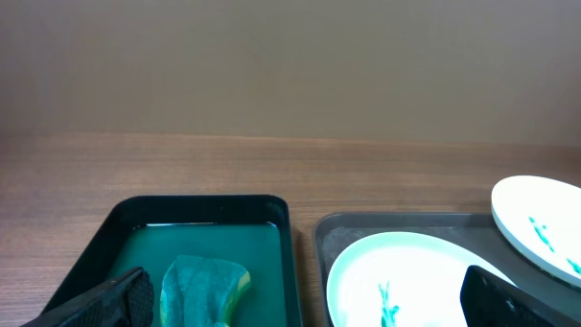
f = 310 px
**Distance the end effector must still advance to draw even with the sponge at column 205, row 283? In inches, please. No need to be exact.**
5 in

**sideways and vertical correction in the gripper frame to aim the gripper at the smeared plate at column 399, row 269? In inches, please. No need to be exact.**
right by 4 in, down by 6 in

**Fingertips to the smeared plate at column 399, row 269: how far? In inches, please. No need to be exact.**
10 in

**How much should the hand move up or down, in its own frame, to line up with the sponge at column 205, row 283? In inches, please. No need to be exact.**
down by 5 in

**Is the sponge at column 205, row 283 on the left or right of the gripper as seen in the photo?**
left

